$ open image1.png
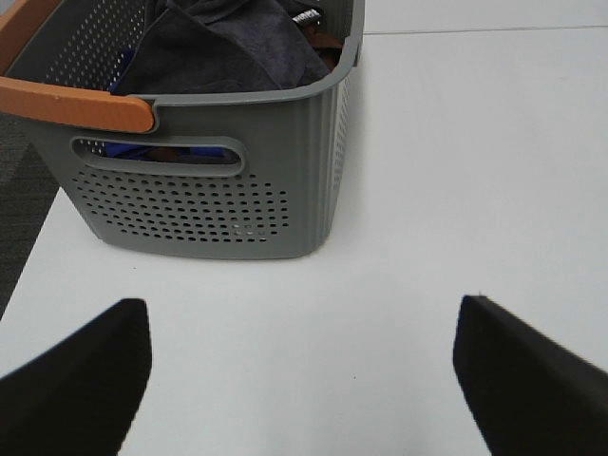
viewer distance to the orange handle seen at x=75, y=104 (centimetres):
29.1
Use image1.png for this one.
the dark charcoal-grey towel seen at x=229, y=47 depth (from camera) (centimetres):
46.2
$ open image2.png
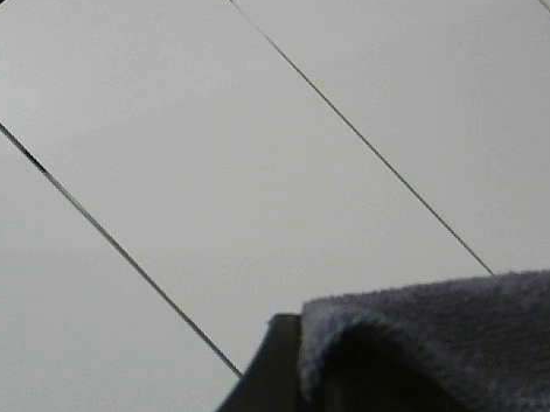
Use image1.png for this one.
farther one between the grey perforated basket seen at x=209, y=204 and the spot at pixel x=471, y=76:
spot at pixel x=471, y=76
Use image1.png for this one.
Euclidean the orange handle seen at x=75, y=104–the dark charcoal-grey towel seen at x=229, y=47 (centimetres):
20.7
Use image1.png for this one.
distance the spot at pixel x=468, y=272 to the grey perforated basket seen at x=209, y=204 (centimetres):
23.7
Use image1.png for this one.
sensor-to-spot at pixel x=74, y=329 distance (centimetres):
40.0
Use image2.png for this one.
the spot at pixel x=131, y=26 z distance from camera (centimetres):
85.2
